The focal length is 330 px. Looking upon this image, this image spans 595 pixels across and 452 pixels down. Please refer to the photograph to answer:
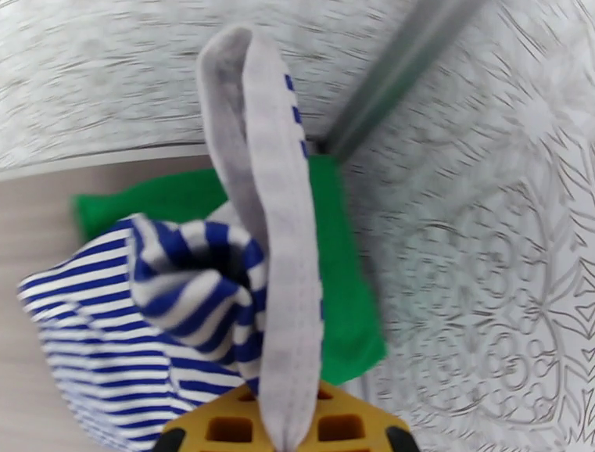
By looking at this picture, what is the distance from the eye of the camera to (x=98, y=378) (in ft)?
0.69

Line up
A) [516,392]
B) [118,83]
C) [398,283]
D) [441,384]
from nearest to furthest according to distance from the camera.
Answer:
[516,392], [118,83], [441,384], [398,283]

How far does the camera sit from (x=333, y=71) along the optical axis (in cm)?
25.8

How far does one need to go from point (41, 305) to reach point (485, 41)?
0.40m

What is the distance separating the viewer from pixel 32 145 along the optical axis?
0.782ft

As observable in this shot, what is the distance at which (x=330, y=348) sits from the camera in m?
0.25

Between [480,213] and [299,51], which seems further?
[299,51]

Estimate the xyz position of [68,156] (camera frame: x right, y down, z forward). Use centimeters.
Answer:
(-23.0, -7.1, 26.3)

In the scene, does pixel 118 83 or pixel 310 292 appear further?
pixel 118 83

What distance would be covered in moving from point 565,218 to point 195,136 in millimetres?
308

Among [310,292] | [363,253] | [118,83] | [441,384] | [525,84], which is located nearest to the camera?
[310,292]

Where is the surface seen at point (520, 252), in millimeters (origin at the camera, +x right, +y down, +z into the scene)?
(136, 16, 164)

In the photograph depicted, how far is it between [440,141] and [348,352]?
0.18 meters

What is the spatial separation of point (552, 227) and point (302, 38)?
213mm

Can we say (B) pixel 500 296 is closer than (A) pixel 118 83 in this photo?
Yes

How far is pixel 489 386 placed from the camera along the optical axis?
18.6 centimetres

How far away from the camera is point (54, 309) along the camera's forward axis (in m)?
0.21

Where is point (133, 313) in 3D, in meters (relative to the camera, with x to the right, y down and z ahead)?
(-0.120, 0.064, 0.212)

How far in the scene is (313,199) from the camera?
0.906 feet

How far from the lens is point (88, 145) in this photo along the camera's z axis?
0.27 metres

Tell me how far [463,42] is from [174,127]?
0.26 m

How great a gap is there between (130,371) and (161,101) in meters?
0.23

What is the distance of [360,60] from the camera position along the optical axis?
24.5 cm
